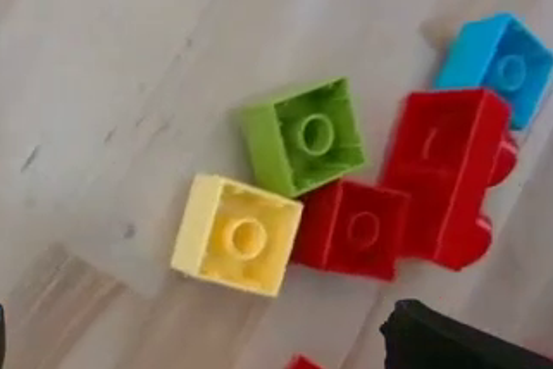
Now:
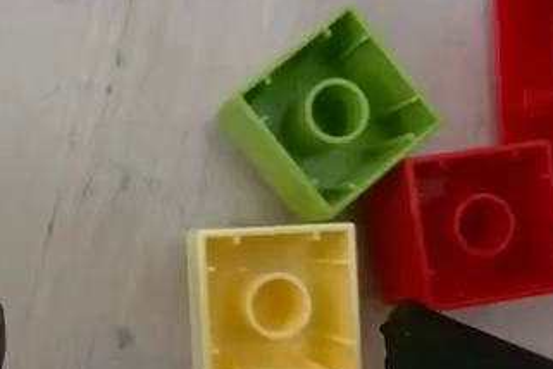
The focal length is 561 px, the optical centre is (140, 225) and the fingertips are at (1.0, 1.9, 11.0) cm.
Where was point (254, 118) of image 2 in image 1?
[275, 121]
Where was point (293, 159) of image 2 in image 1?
[285, 154]
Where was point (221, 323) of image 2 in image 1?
[211, 238]
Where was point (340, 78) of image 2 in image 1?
[324, 116]
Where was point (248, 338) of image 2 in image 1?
[221, 253]
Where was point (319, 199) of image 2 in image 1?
[290, 183]
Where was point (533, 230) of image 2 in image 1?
[385, 242]
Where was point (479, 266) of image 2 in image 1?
[352, 252]
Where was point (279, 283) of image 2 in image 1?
[251, 226]
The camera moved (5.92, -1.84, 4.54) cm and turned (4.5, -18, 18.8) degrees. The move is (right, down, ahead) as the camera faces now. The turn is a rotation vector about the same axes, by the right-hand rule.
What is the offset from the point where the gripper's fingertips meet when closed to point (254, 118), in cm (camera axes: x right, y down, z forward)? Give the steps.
Match in image 1: (275, 121)
Lens distortion: small
Corrected for the turn = (275, 121) rotated by (-4.5, 18, -18.8) degrees = (436, 83)
Parallax in x = 436 - 254 = 182 px
Pixels from centre = 436 - 140 = 296 px
Depth = (focal length * move right - pixels from centre * move ahead) / parallax = (561 * 5.92 - 296 * 4.54) / 182 = (3321.12 - 1343.84) / 182 = 1977.28 / 182 = 10.9 cm
Right of the camera = (x - centre x) * depth / focal length = (254 - 140) * 10.9 / 561 = 2.2 cm
Down from the camera = (y - centre y) * depth / focal length = (118 - 225) * 10.9 / 561 = -2.1 cm
Offset = (right, down, depth) - fingertips = (2.2, -2.1, 10.9) - (1.0, 1.9, 11.0) = (1.2, -4.0, -0.1) cm
Between the fingers? no
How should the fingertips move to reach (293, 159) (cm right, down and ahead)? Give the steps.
Match in image 1: (285, 154)
Lens distortion: small
Corrected for the turn = (285, 154) rotated by (-4.5, 18, -18.8) degrees = (461, 112)
Parallax in x = 461 - 293 = 168 px
Pixels from centre = 461 - 140 = 321 px
Depth = (focal length * move right - pixels from centre * move ahead) / parallax = (561 * 5.92 - 321 * 4.54) / 168 = (3321.12 - 1457.34) / 168 = 1863.78 / 168 = 11.1 cm
Right of the camera = (x - centre x) * depth / focal length = (293 - 140) * 11.1 / 561 = 3.0 cm
Down from the camera = (y - centre y) * depth / focal length = (159 - 225) * 11.1 / 561 = -1.3 cm
Offset = (right, down, depth) - fingertips = (3.0, -1.3, 11.1) - (1.0, 1.9, 11.0) = (2.0, -3.2, 0.1) cm
Between the fingers? no
